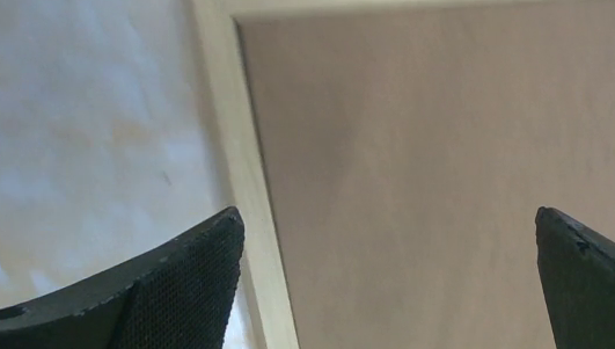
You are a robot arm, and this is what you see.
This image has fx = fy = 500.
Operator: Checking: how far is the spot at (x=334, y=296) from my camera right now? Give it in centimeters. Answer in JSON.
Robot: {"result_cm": 26.5}
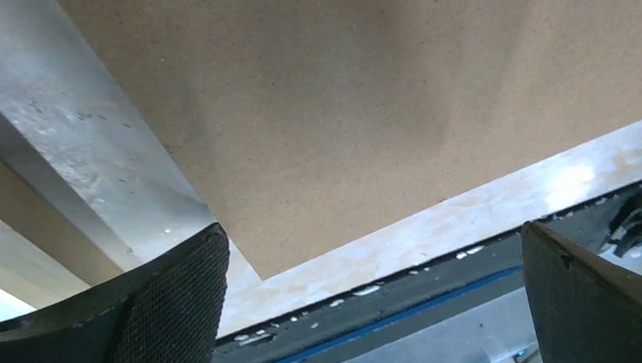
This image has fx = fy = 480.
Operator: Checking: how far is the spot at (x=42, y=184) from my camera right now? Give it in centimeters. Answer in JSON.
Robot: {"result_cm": 12.3}
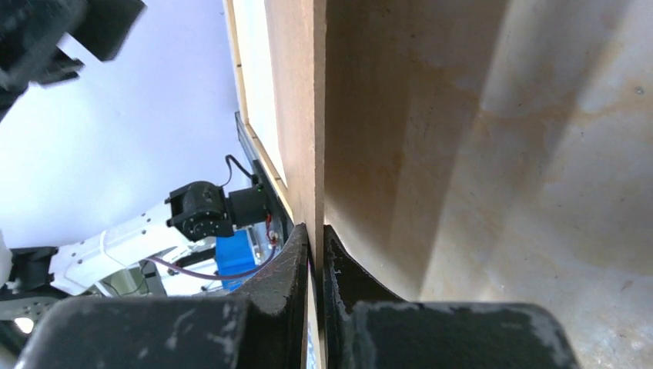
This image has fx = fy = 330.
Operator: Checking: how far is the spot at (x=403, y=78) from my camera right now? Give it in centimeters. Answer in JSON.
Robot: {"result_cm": 15.1}
